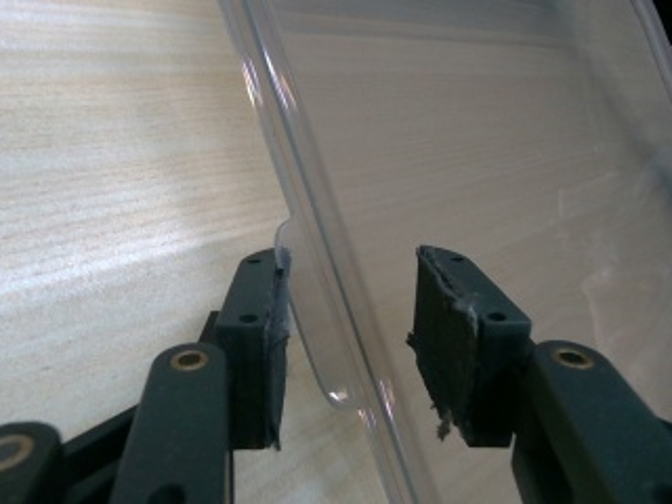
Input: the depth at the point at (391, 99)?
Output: 182 millimeters.
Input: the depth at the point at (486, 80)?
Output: 232 millimeters.
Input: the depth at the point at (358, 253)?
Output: 134 millimeters.
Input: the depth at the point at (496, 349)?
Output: 74 millimeters.
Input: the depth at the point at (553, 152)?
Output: 248 millimeters.
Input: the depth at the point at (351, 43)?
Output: 178 millimeters.
